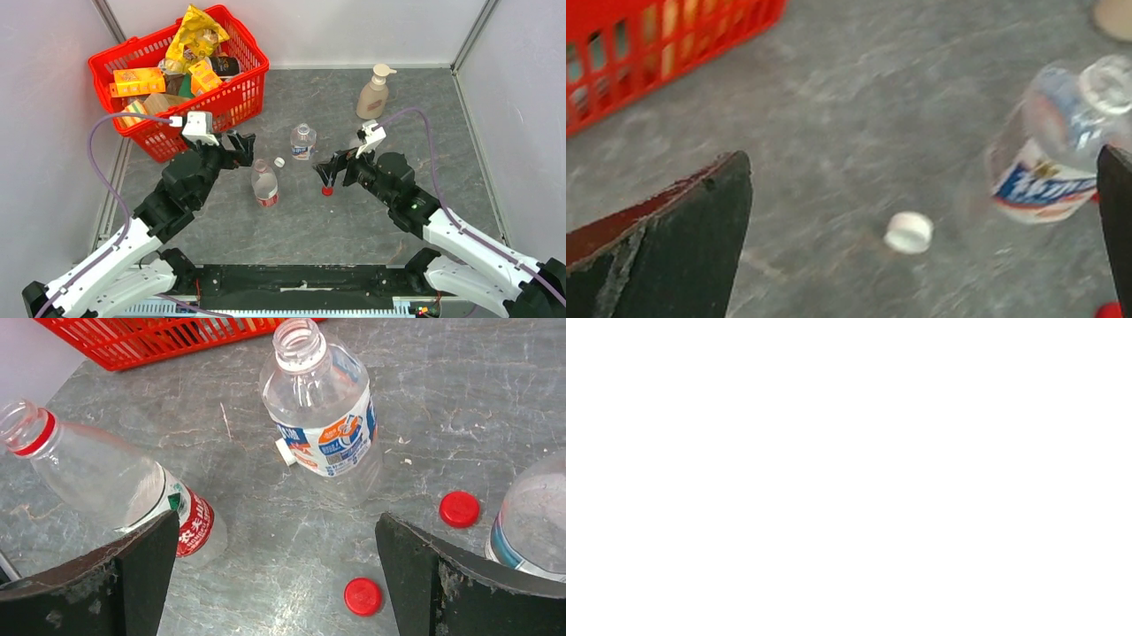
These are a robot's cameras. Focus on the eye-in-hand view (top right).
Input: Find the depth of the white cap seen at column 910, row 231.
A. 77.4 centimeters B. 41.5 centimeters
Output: B
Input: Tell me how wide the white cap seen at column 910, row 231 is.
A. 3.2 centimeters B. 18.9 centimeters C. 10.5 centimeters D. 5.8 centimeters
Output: A
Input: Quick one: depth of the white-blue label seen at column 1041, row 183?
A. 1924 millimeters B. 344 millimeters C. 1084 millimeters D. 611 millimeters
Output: B
